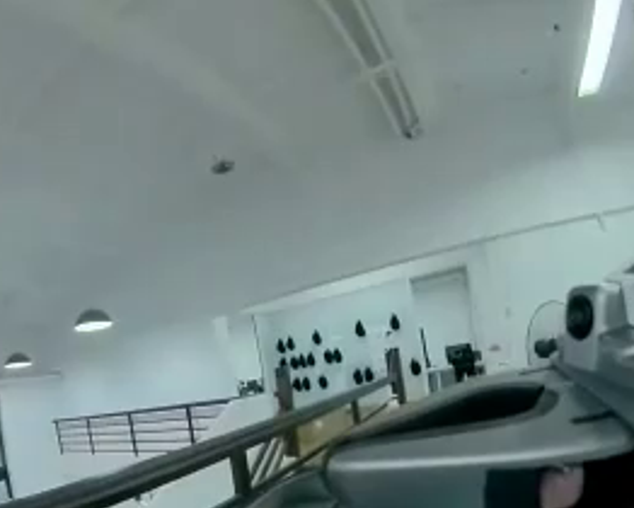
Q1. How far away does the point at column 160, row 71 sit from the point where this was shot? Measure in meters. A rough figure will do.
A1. 2.71

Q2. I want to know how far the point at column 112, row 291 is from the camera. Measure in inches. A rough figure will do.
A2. 219

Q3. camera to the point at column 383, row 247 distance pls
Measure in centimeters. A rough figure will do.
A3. 413

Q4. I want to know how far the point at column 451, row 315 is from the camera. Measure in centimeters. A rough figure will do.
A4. 567

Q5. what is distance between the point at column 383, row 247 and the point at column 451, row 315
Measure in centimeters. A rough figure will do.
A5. 223

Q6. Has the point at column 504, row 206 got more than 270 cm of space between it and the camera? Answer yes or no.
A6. yes

